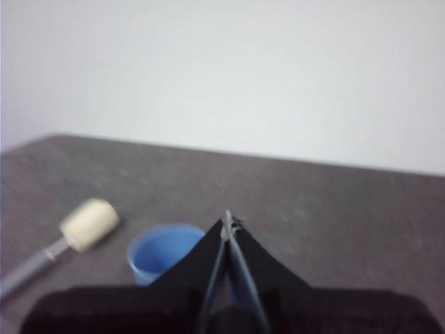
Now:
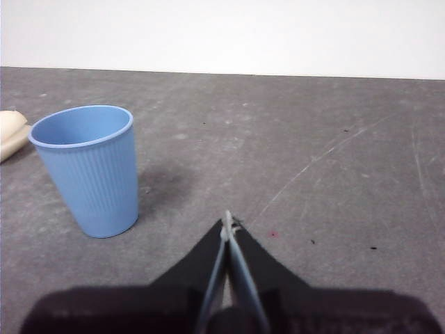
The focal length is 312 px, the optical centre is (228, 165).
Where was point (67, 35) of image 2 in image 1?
[148, 117]
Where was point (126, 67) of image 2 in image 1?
[195, 146]
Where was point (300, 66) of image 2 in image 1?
[358, 158]
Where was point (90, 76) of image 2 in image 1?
[163, 153]
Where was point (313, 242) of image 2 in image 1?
out of view
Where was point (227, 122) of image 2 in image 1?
[285, 220]
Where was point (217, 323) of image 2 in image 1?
on the gripper
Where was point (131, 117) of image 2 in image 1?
hidden
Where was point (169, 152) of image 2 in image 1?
hidden
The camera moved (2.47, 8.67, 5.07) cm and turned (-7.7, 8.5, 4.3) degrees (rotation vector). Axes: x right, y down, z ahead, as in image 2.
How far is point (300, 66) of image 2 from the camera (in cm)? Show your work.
Match in image 1: (358, 158)
Lens distortion: small
Without the rotation = (358, 158) rotated by (7.7, -8.5, -4.3) degrees = (305, 109)
Parallax in y = 109 - 66 = 43 px
Pixels from centre = 109 - 165 = -56 px
Depth = (focal length * move down - pixels from centre * move ahead) / parallax = (312 * 8.67 - (-56) * 5.07) / 43 = (2705.04 - (-283.92)) / 43 = 2988.96 / 43 = 69.5 cm
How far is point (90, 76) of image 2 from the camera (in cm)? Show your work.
Match in image 1: (163, 153)
Lens distortion: small
Without the rotation = (163, 153) rotated by (7.7, -8.5, -4.3) degrees = (109, 116)
Parallax in y = 116 - 76 = 40 px
Pixels from centre = 116 - 165 = -49 px
Depth = (focal length * move down - pixels from centre * move ahead) / parallax = (312 * 8.67 - (-49) * 5.07) / 40 = (2705.04 - (-248.43)) / 40 = 2953.47 / 40 = 73.8 cm
